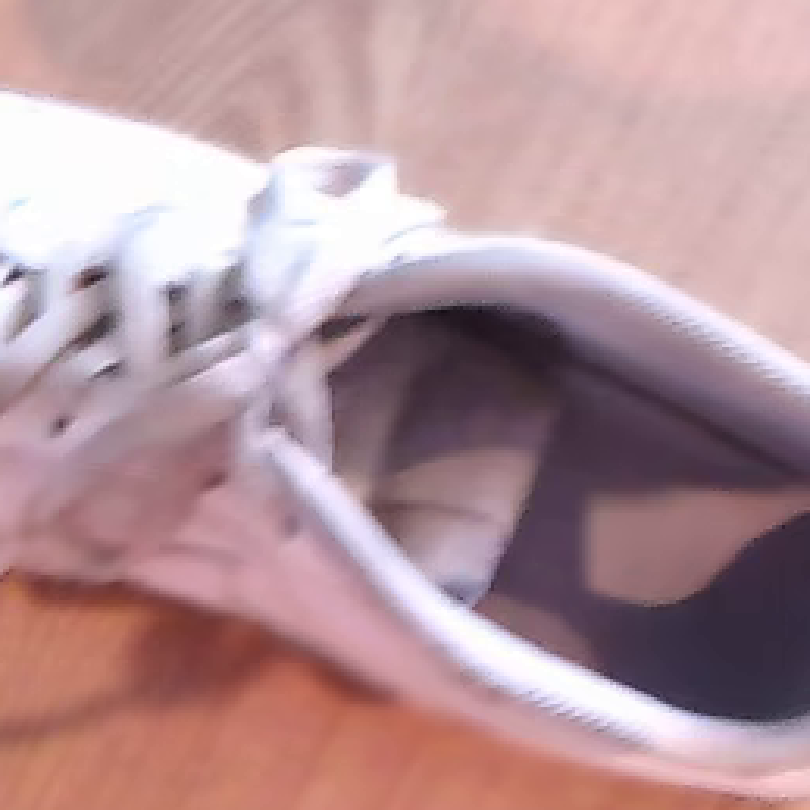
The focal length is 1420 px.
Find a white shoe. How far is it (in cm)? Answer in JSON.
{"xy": [54, 339], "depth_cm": 24.4}
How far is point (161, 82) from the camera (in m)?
0.34
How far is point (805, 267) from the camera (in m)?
0.32
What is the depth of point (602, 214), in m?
0.33
